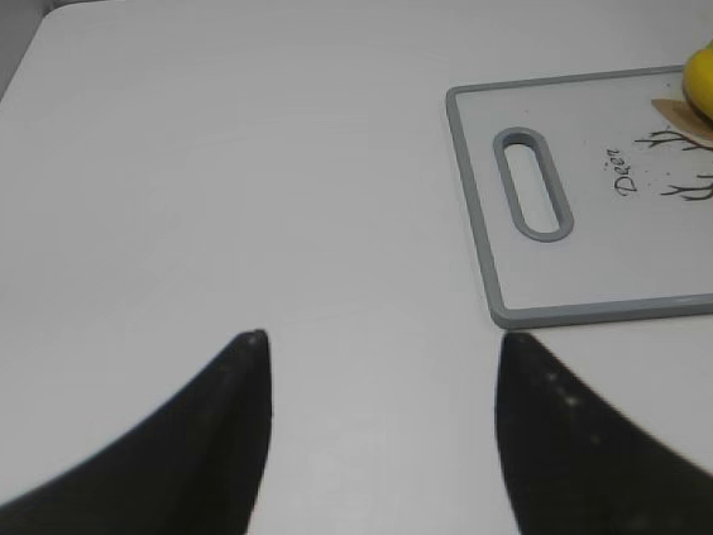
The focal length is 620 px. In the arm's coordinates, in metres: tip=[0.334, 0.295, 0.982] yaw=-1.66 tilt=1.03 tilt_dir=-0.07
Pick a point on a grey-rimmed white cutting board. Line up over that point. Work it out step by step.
Grey-rimmed white cutting board: at (520, 309)
Going straight down, the gripper lands: below the image
Gap right in the image ≈ 0.082 m
Gap up in the image ≈ 0.142 m
Image right, in the arm's axes = (cos(yaw), sin(yaw)) = (cos(-1.66), sin(-1.66)) = (-0.089, -0.996)
Image up, in the arm's axes = (-sin(yaw), cos(yaw)) = (0.996, -0.089)
Move = gap right · image right + gap up · image up = 0.082 · (-0.089, -0.996) + 0.142 · (0.996, -0.089) = (0.134, -0.094) m
New position = tip + move = (0.334, 0.295) + (0.134, -0.094) = (0.468, 0.201) m
Distance to move = √(0.134² + (-0.094)²) = 0.164 m
Lined up before the move (within 0.02 m)? 0.164 ≥ 0.02, so no
